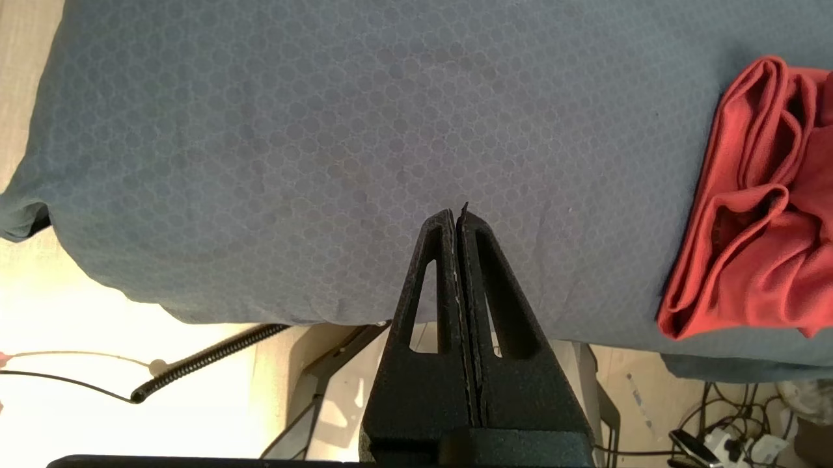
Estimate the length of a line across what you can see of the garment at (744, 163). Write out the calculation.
Physical span ≈ 16.8 cm
Endpoints: (744, 68), (744, 326)
Apparent span = 326 - 68 = 258 px
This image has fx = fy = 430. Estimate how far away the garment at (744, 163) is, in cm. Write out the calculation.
Distance = focal length · physical span / apparent span = 430 · 16.8 / 258 = 28.0 cm
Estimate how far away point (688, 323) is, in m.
0.285
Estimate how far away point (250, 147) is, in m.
0.180
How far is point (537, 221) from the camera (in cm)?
23.6
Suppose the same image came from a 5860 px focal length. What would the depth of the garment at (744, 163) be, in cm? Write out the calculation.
Distance = focal length · physical span / apparent span = 5860 · 16.8 / 258 = 381.6 cm
